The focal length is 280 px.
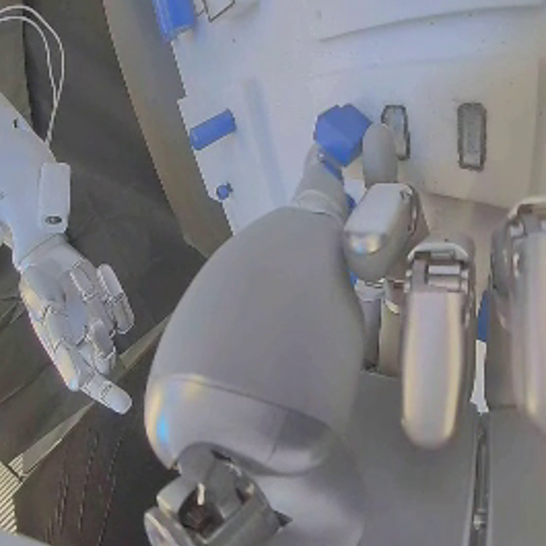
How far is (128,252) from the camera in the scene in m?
1.129

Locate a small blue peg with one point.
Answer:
(340, 132)

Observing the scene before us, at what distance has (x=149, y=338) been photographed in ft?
4.107

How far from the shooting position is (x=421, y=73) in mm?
91

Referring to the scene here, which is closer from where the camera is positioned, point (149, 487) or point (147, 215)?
point (149, 487)

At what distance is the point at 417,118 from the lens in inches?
4.04

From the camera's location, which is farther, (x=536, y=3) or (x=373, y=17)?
(x=373, y=17)

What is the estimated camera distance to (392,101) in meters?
0.109

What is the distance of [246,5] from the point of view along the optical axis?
0.148 meters

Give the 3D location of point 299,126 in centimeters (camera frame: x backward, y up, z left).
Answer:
(-17.7, 7.9, -1.7)

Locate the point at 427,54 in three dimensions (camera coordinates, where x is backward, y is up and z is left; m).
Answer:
(-0.086, 0.070, -0.061)

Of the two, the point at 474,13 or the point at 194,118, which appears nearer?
the point at 474,13

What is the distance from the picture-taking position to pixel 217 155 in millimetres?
284

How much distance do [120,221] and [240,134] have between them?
102.1 centimetres

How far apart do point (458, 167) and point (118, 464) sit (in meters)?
1.138

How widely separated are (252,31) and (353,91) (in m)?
0.092

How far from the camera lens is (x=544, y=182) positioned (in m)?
0.071

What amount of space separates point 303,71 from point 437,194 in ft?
0.320
